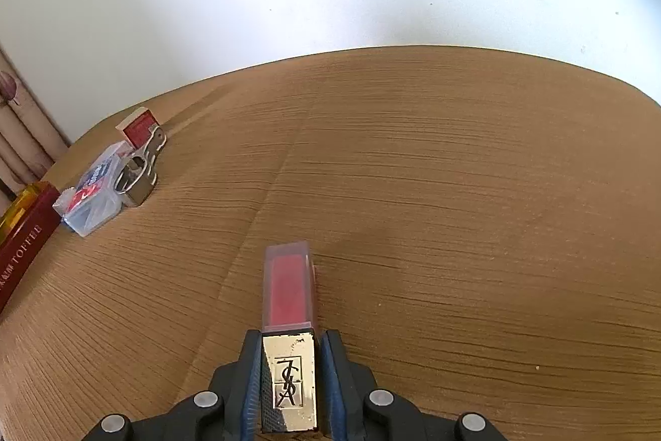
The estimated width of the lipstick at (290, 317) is 19 mm.
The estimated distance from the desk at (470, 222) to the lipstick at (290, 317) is 103 mm.
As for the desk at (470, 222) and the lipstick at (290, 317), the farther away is the desk.
